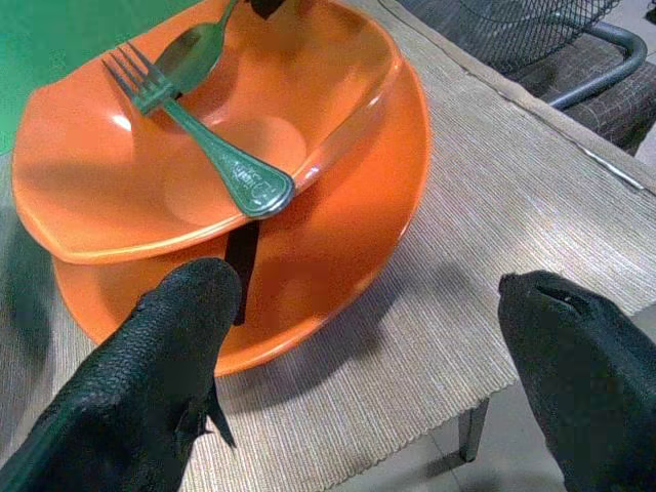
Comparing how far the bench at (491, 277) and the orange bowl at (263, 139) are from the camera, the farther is the orange bowl.
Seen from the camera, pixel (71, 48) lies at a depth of 28.5 cm.
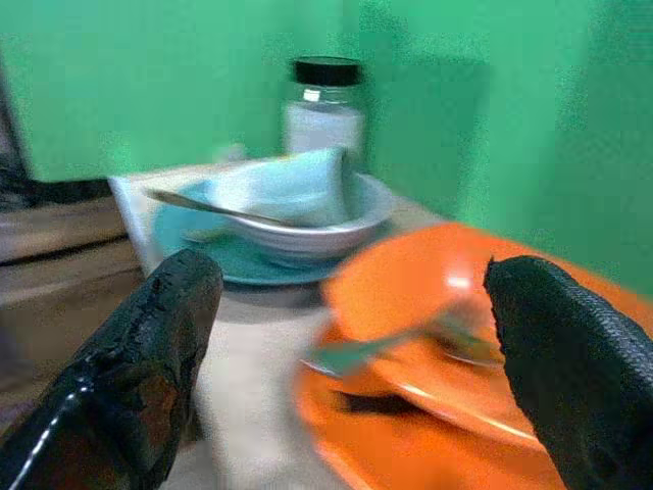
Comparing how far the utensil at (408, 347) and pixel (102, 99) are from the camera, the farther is pixel (102, 99).
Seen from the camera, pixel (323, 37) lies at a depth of 56.4 cm.
